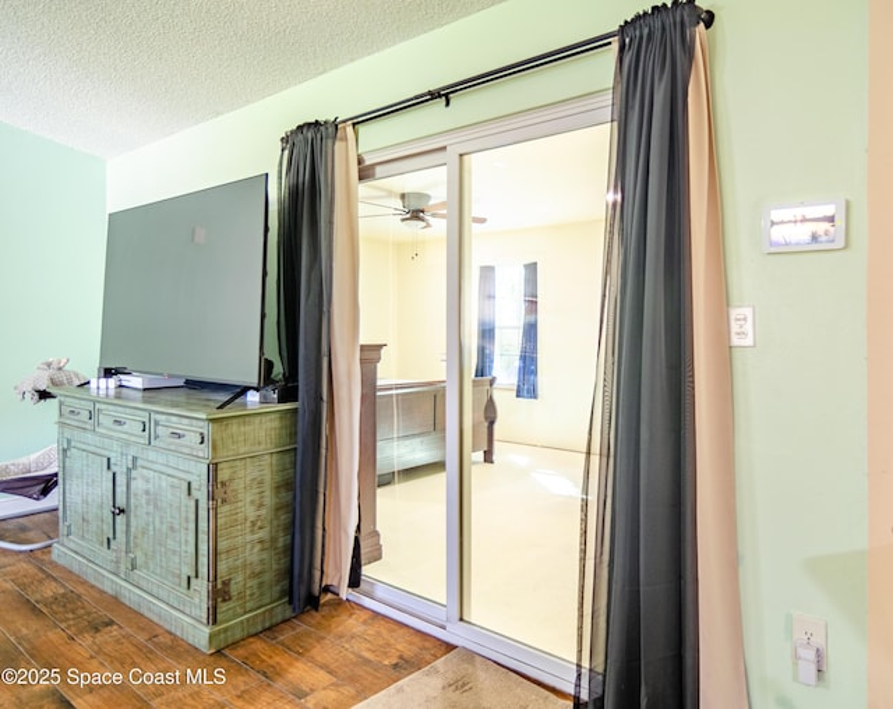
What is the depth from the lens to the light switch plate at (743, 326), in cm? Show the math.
Opposite edges: (741, 306), (743, 347)
Real size across the line of sight ≈ 12.3 cm
Apparent size = sqrt((743 - 741)^2 + (347 - 306)^2) = 41 px
Focal length ≈ 570 px
Distance from the camera = focal length * real size / apparent size = 570 * 12.3 / 41 = 171.0 cm
